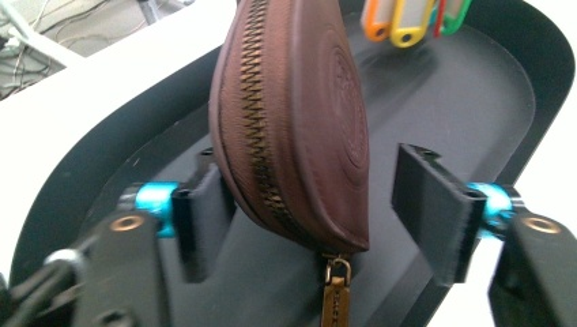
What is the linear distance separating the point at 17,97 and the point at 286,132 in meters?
0.243

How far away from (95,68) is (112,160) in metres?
0.120

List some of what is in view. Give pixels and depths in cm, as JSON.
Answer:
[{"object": "pouch", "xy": [293, 123], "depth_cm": 7.1}]

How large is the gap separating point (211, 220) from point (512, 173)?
142 mm

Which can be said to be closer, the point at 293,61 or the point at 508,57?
the point at 293,61

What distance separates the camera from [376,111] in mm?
176

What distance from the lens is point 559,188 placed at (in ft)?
0.472

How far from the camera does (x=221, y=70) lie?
0.071 m

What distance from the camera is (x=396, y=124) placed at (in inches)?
6.69

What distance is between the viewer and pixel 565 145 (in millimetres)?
158

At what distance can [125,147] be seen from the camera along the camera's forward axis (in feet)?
0.497

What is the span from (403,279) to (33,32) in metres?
1.719

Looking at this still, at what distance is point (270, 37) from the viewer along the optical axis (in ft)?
0.218

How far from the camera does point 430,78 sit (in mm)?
189

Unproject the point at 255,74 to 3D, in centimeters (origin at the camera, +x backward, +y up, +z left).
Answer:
(-6.6, 2.0, 0.8)

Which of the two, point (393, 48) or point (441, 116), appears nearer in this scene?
point (441, 116)

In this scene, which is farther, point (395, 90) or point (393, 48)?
point (393, 48)

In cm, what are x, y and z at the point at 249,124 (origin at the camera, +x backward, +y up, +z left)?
(-6.8, 0.9, 0.9)
